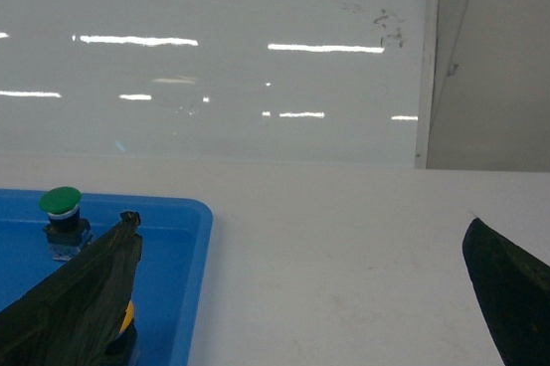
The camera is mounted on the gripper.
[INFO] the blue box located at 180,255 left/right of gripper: Left.
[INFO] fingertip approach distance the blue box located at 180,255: 0.241 metres.
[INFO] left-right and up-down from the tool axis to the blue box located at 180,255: Left 0.107 metres, then down 0.258 metres.
